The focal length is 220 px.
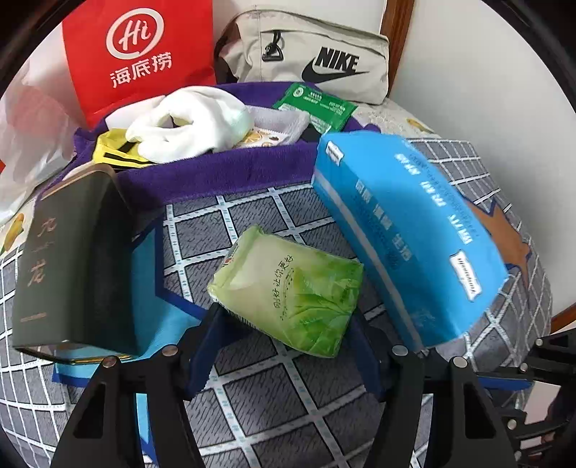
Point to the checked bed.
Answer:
(274,407)

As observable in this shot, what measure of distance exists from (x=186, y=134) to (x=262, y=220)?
0.313 ft

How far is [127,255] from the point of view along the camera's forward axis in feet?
0.43

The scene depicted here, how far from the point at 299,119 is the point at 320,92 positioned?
0.06 metres

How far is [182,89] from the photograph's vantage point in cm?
15.1

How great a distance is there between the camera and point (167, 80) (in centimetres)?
22.0

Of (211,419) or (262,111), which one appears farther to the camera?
(262,111)

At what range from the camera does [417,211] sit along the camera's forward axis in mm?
108

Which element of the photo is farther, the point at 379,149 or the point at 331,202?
the point at 331,202

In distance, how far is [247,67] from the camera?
0.874 feet

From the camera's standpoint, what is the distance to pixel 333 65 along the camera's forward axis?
26.7 centimetres

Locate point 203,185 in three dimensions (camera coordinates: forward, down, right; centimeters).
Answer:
(16.1, -5.0, -6.3)

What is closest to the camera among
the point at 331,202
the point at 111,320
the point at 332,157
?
the point at 111,320

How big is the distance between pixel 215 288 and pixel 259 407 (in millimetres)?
70

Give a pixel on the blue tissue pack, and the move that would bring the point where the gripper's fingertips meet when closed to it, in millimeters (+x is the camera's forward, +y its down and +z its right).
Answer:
(403, 230), offset (-27, -45, 63)

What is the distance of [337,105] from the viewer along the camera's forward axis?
22.0 cm

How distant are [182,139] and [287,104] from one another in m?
0.19

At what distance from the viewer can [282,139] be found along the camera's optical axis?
0.670 feet

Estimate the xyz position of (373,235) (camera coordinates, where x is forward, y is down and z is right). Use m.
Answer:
(0.127, -0.009, 0.054)
